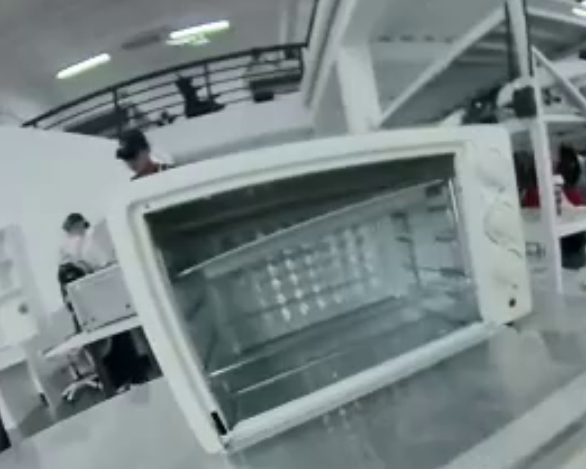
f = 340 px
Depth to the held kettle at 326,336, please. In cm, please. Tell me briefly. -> I can't spot any held kettle.
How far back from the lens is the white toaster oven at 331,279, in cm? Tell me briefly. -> Along the camera's viewing axis, the white toaster oven at 331,279 is 57 cm out.
